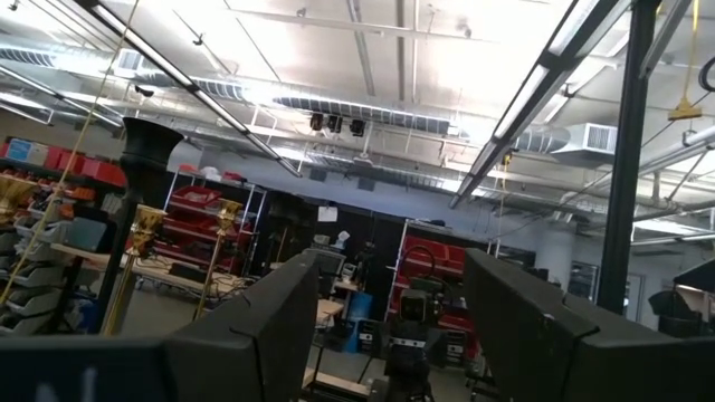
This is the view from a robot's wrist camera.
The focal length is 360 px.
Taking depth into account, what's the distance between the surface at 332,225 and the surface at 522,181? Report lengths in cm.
approx 256.5 centimeters
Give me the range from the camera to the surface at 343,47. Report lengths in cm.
The camera is 323.8 centimeters from the surface at 343,47.
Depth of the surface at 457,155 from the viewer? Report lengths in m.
Close to 4.740 meters.
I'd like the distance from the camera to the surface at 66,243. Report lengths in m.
Its depth is about 2.320 meters.
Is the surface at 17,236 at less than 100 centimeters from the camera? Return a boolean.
false
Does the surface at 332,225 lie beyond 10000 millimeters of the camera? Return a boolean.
false
